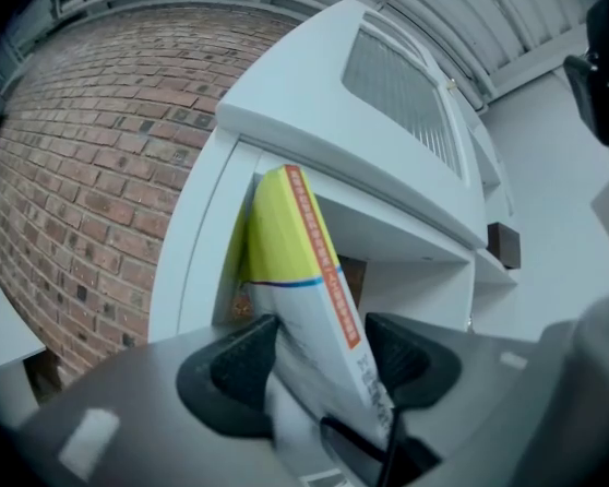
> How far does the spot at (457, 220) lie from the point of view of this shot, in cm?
About 11.7 cm
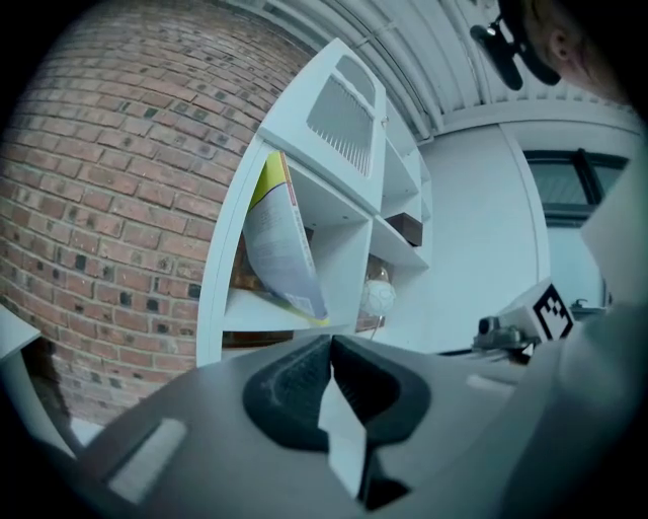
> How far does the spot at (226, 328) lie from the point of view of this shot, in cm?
About 16.0 cm
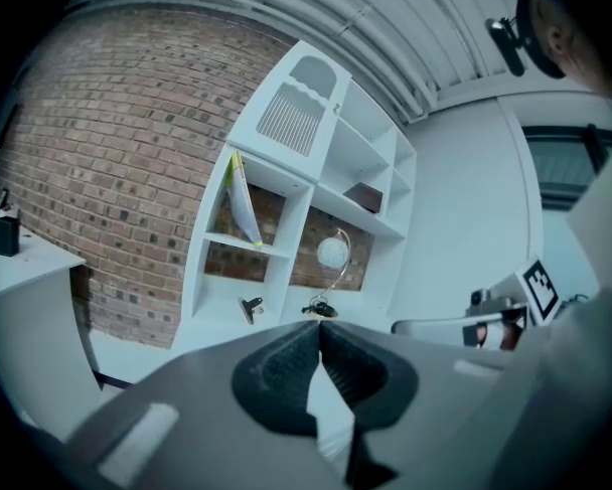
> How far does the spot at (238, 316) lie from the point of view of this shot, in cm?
About 45.5 cm
